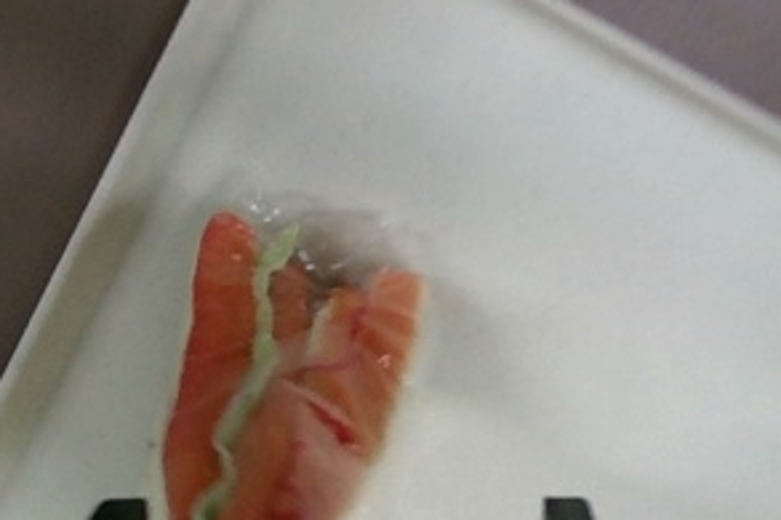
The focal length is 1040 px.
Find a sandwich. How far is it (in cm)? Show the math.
Location: (265, 476)
Edge pixels: (163, 478), (344, 511)
Size in pixels = sqrt((344 - 163)**2 + (511 - 478)**2) = 184 px
Real size ~ 3.6 cm
Depth = focal length * real size / size in pixels = 1040 * 3.6 / 184 = 20.3 cm
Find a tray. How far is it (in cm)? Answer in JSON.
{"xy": [745, 356], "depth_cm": 26.8}
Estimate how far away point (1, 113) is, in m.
0.248
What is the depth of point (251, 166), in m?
0.252
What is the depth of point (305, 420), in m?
0.216
